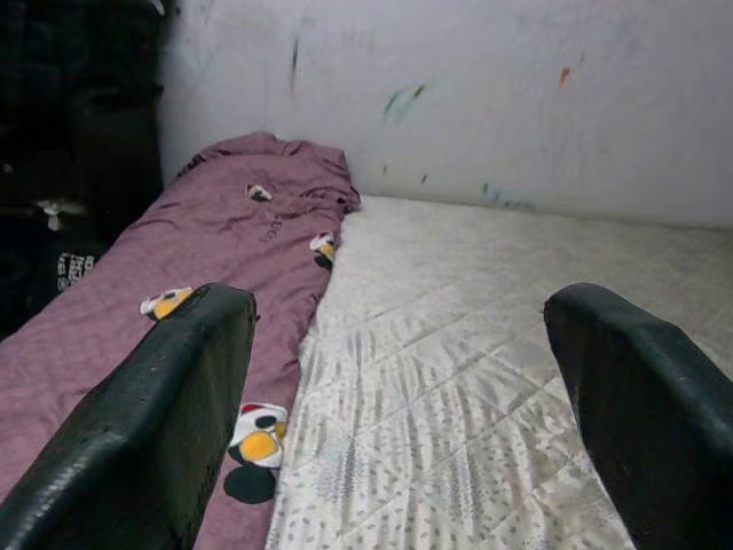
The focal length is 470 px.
the point at <608, 65> observed depth (mm)	1189
greater camera distance (the point at <551, 452>, the point at <181, 289>)	point at <181, 289>
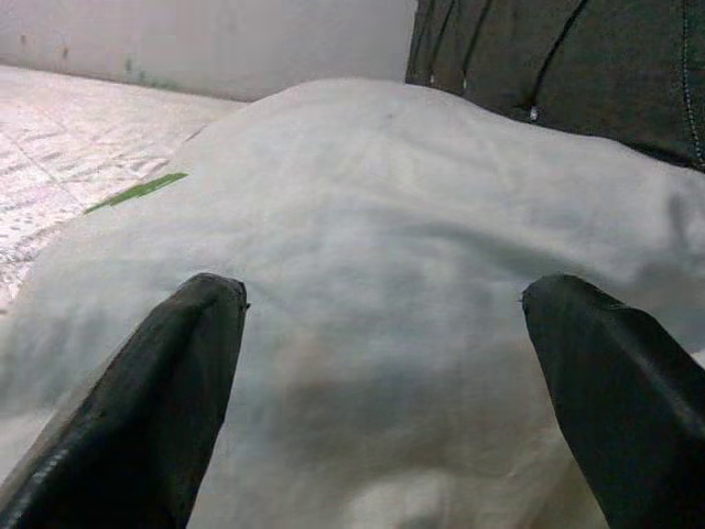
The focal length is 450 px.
the pillow at <386, 241> observed depth (mm)	159
greater camera distance (the point at <588, 335>, the point at <597, 87>)	point at <597, 87>
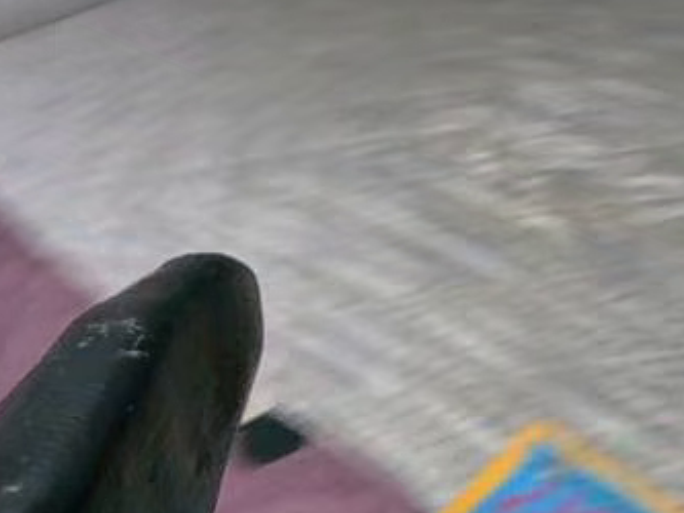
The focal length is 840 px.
the point at <615, 101> observed depth (mm)	851
greater camera distance (the point at <668, 165>, the point at <9, 200>)	point at <9, 200>
